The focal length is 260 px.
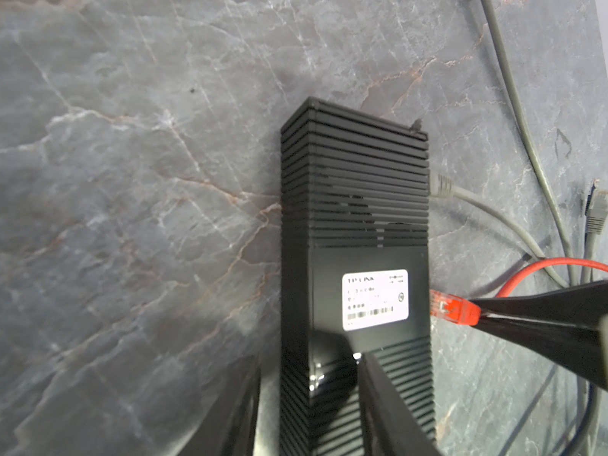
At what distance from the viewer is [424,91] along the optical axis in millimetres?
167

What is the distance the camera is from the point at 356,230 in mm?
102

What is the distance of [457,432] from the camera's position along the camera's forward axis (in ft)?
0.553

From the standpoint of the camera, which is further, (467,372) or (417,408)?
(467,372)

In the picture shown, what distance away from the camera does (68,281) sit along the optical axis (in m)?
0.079

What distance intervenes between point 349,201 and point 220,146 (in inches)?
2.17

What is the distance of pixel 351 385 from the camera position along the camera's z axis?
0.097 m

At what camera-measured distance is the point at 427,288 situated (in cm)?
11.8

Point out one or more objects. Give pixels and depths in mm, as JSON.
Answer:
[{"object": "red plug", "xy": [452, 310], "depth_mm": 137}]

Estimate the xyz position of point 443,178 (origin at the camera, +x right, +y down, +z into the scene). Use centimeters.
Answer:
(8.4, -2.8, 15.4)

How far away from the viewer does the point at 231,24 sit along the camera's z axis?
10.6 cm

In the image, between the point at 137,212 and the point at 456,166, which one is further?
the point at 456,166

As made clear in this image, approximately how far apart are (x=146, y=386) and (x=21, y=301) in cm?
4.4

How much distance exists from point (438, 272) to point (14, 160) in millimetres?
199

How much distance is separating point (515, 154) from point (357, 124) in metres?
0.205

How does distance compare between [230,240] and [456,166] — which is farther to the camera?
[456,166]

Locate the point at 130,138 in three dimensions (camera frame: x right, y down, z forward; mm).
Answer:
(-60, -29, 88)

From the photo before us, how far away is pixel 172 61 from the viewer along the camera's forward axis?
9.5 centimetres
